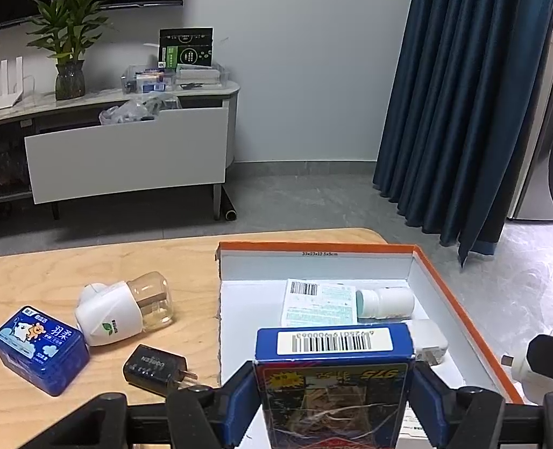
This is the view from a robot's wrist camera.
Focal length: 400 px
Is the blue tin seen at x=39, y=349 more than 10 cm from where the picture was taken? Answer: yes
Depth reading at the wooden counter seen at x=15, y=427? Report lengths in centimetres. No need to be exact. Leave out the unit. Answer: 25
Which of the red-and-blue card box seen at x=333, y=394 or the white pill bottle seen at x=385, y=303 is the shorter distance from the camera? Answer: red-and-blue card box
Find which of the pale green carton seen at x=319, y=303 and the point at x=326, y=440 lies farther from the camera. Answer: pale green carton seen at x=319, y=303
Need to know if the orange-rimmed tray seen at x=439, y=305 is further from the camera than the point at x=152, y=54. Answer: no
